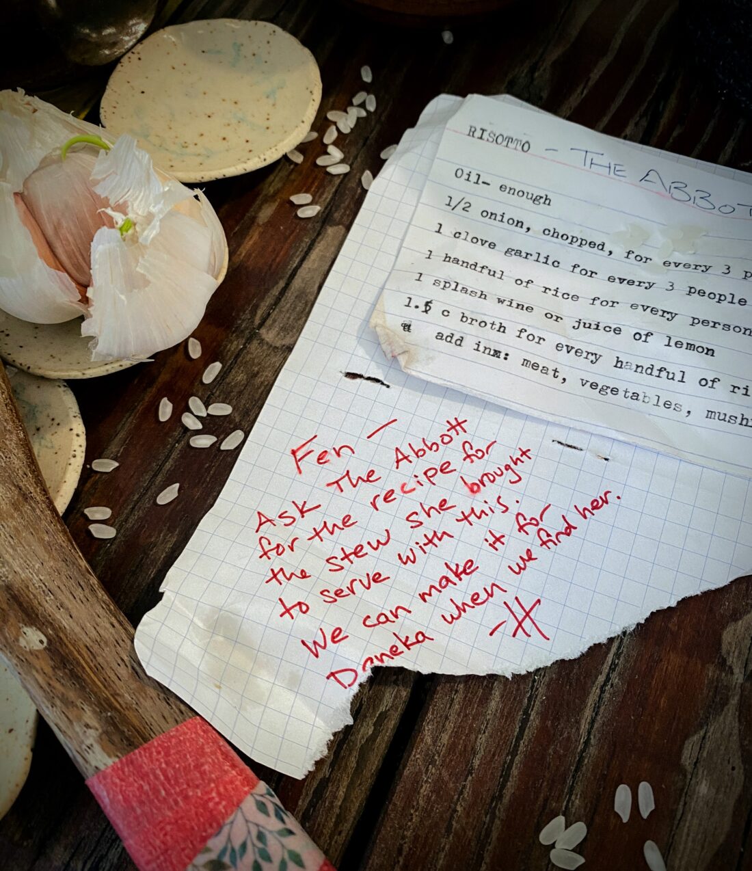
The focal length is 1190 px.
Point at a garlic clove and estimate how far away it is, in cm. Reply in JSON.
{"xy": [143, 295], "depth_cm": 28.6}
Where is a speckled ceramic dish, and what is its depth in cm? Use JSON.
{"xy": [213, 97], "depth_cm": 33.8}
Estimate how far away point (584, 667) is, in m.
0.28
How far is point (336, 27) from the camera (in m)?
0.37
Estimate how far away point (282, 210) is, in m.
0.34
